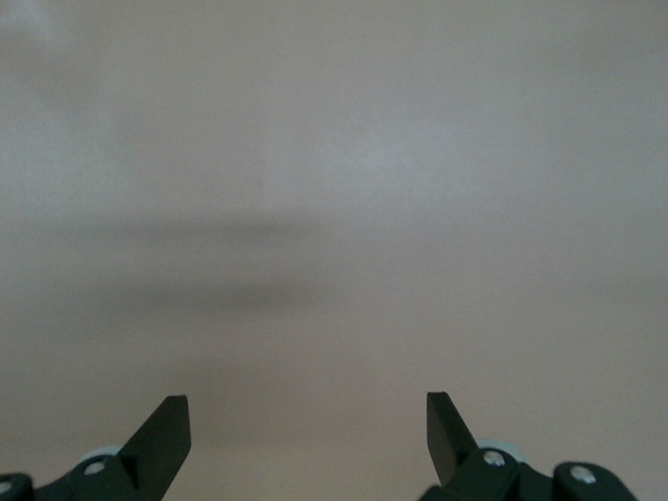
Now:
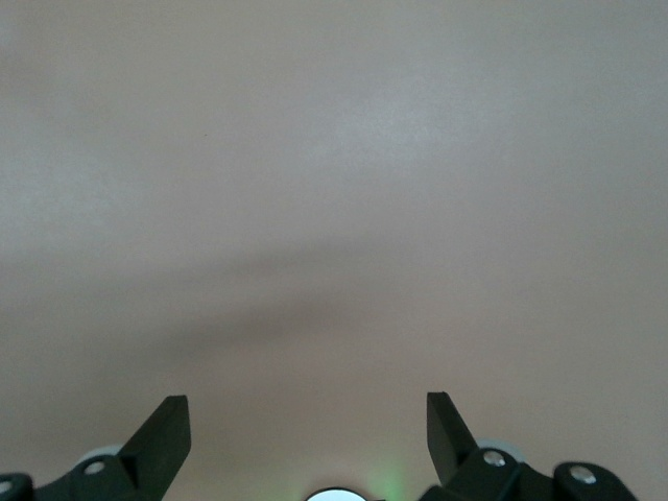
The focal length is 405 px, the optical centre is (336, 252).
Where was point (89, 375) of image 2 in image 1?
[75, 423]
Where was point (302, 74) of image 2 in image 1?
[378, 140]
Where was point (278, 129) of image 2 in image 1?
[341, 194]
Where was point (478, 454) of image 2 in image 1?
on the gripper
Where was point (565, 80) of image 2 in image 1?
[648, 197]
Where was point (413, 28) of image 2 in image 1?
[505, 115]
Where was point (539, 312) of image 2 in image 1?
[576, 427]
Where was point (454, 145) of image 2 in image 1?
[524, 243]
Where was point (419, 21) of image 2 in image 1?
[512, 108]
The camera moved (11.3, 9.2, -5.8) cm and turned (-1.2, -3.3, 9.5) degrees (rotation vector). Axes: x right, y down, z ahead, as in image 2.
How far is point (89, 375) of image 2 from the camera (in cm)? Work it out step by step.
In image 1: (75, 423)
Lens distortion: small
Without the rotation = (75, 423) rotated by (1.2, 3.3, -9.5) degrees = (138, 445)
Disparity in y = 445 - 375 = 70 px
Pixels from centre = 445 - 252 = 193 px
Depth = (focal length * move down - pixels from centre * move ahead) / disparity = (405 * 9.2 - 193 * (-5.8)) / 70 = (3726 - (-1119.4)) / 70 = 4845.4 / 70 = 69.2 cm
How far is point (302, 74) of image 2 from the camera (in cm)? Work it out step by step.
In image 1: (378, 140)
Lens distortion: small
Without the rotation = (378, 140) rotated by (1.2, 3.3, -9.5) degrees = (382, 123)
Disparity in x = 382 - 302 = 80 px
Pixels from centre = 382 - 336 = 46 px
Depth = (focal length * move right - pixels from centre * move ahead) / disparity = (405 * 11.3 - 46 * (-5.8)) / 80 = (4576.5 - (-266.8)) / 80 = 4843.3 / 80 = 60.5 cm
